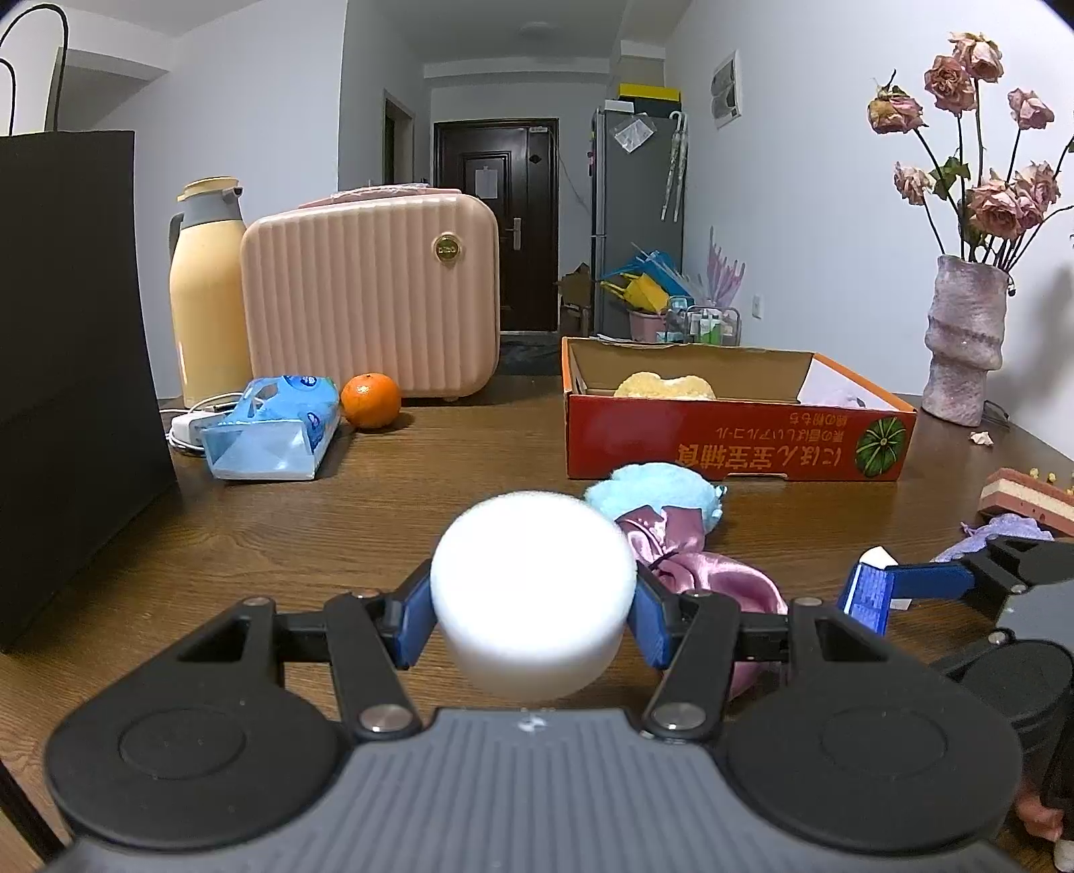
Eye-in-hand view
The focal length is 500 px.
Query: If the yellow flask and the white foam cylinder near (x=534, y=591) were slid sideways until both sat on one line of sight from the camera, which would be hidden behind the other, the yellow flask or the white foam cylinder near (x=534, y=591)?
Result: the yellow flask
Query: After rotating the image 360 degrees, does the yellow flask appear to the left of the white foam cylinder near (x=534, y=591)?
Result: yes
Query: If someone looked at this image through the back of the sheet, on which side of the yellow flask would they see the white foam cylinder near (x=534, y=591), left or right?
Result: left
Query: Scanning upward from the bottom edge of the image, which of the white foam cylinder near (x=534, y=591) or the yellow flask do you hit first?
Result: the white foam cylinder
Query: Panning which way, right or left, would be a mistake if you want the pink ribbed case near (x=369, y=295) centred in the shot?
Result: right
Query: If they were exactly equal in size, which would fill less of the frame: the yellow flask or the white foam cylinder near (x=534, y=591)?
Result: the yellow flask
